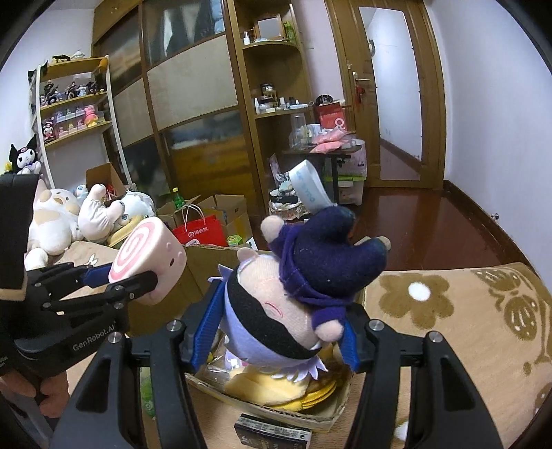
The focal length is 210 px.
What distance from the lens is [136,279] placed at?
0.144 metres

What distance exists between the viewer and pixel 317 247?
0.087 m

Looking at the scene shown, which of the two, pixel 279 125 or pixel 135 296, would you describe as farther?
pixel 279 125

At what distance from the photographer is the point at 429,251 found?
0.941 metres

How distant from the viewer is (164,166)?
133.1 centimetres

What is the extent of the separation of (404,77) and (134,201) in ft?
6.746

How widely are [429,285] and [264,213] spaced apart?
45.22 inches

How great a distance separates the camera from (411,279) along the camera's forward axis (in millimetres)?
266

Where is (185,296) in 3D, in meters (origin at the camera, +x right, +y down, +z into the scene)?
(-0.133, 0.100, 0.286)

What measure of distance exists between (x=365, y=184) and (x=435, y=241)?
2.751 feet

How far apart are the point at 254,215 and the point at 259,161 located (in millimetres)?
373

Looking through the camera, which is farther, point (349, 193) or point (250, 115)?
point (349, 193)

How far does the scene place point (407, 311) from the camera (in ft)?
0.740

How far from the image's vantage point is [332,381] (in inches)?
4.77

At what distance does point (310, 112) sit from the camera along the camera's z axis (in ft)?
3.911

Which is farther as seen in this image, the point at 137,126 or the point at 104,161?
the point at 104,161

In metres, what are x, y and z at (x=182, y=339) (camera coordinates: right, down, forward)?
(-0.036, 0.042, 0.069)

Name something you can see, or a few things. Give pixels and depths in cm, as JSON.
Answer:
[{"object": "doll", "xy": [286, 311], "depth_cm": 9.3}, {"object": "pillow", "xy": [148, 263], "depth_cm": 15.7}, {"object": "box", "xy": [273, 411], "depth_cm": 8.8}]
